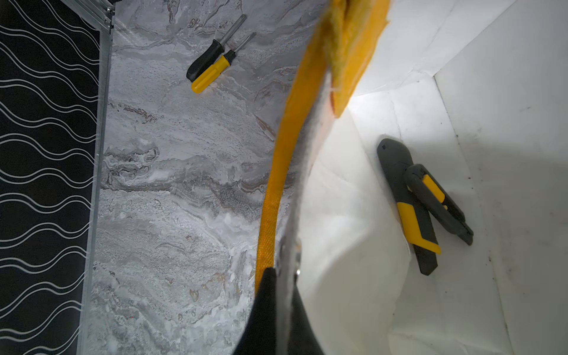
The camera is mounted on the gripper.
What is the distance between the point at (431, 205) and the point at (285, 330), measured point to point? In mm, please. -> A string stretched from the point at (431, 205) to the point at (285, 330) would measure 255 mm.
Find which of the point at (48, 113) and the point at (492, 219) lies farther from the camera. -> Of the point at (48, 113) and the point at (492, 219), the one sitting further away is the point at (48, 113).
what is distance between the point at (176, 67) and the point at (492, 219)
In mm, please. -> The 3D distance between the point at (176, 67) and the point at (492, 219) comes to 513 mm.
